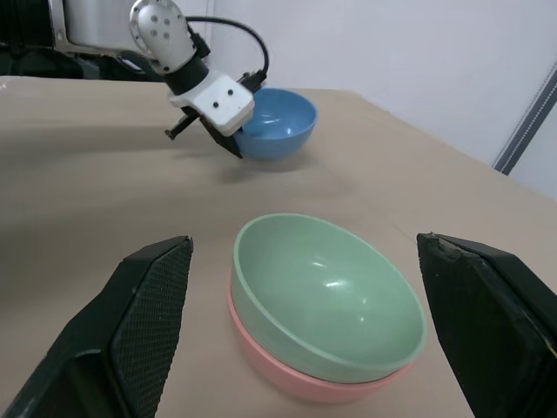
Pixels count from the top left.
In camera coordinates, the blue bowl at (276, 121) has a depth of 50.6 cm.
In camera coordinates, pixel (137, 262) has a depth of 7.5 cm.
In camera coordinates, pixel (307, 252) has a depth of 28.2 cm.
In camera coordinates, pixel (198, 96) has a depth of 34.5 cm.
